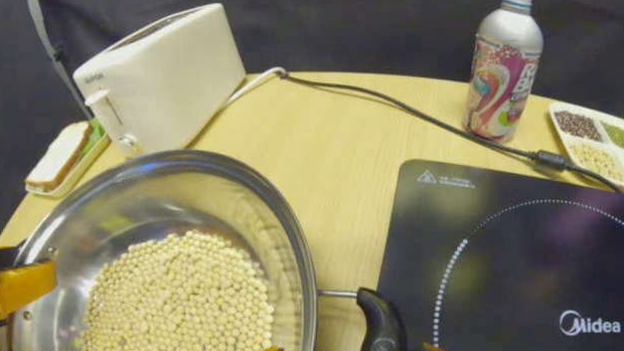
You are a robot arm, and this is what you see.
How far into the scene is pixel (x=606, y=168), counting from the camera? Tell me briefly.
The range from the camera to pixel (x=606, y=168) is 24.6cm.

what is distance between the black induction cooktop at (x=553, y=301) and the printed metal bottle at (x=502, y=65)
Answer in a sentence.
The black induction cooktop at (x=553, y=301) and the printed metal bottle at (x=502, y=65) sit about 23.5cm from each other.

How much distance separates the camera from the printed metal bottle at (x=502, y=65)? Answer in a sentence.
From where the picture was taken, the printed metal bottle at (x=502, y=65) is about 25.1cm away.

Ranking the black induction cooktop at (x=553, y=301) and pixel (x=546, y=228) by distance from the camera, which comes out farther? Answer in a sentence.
Comparing how far the black induction cooktop at (x=553, y=301) and pixel (x=546, y=228) are from the camera, the farther is pixel (x=546, y=228).

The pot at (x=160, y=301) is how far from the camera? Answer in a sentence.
The z-distance from the camera to the pot at (x=160, y=301) is 20.7cm.

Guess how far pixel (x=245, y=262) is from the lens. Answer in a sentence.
From where the picture was taken, pixel (x=245, y=262) is about 21.6cm away.

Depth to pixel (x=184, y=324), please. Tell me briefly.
The z-distance from the camera to pixel (x=184, y=324) is 19.2cm.

